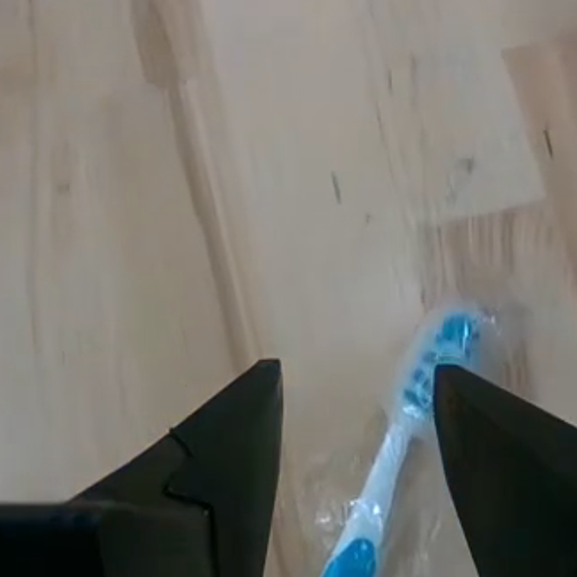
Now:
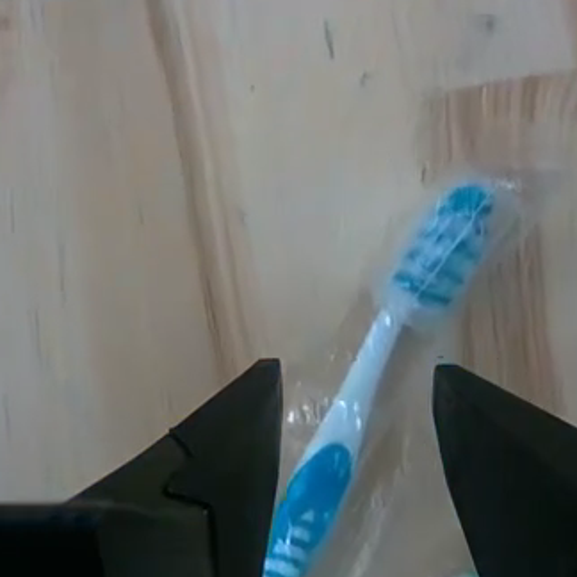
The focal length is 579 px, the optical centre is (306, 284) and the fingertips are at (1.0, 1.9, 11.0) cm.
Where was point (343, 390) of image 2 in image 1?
[365, 494]
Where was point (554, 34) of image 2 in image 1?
[525, 171]
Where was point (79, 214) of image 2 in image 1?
[133, 345]
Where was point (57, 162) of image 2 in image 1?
[113, 301]
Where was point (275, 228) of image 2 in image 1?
[300, 354]
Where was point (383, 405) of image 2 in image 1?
[400, 504]
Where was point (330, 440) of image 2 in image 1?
[356, 536]
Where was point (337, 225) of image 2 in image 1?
[352, 349]
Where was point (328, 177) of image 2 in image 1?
[342, 306]
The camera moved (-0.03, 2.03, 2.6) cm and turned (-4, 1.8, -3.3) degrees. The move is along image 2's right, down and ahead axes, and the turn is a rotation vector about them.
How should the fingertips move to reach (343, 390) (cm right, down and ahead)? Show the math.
In image 1: (365, 494)
Lens distortion: small
Corrected for the turn = (365, 494) rotated by (4, -1.8, 3.3) degrees = (335, 451)
Disparity in y = 451 − 390 = 61 px
Pixels from centre = 451 − 284 = 167 px
Depth = (focal length × move down − pixels from centre × move ahead) / disparity = (579 × 2.03 − 167 × 2.6) / 61 = (1175.37 − 434.2) / 61 = 741.17 / 61 = 12.2 cm
Right of the camera = (x − centre x) × depth / focal length = (343 − 306) × 12.2 / 579 = 0.8 cm
Down from the camera = (y − centre y) × depth / focal length = (390 − 284) × 12.2 / 579 = 2.2 cm
From the fingertips = (right, down, depth) − fingertips = (0.8, 2.2, 12.2) − (1.0, 1.9, 11.0) = (-0.2, 0.3, 1.2) cm
Would closing now pinch that exact spot? maybe
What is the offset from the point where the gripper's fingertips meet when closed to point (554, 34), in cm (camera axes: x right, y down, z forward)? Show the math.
In image 1: (525, 171)
Lens distortion: small
Corrected for the turn = (525, 171) rotated by (4, -1.8, 3.3) degrees = (515, 142)
Disparity in y = 142 − 34 = 108 px
Pixels from centre = 142 − 284 = -142 px
Depth = (focal length × move down − pixels from centre × move ahead) / disparity = (579 × 2.03 − (-142) × 2.6) / 108 = (1175.37 − (-369.2)) / 108 = 1544.57 / 108 = 14.3 cm
Right of the camera ≈ 6.3 cm
Down from the camera ≈ -6.3 cm
From the fingertips = (right, down, depth) − fingertips = (6.3, -6.3, 14.3) − (1.0, 1.9, 11.0) = (5.3, -8.2, 3.3) cm
Would closing now pinch that exact spot? no
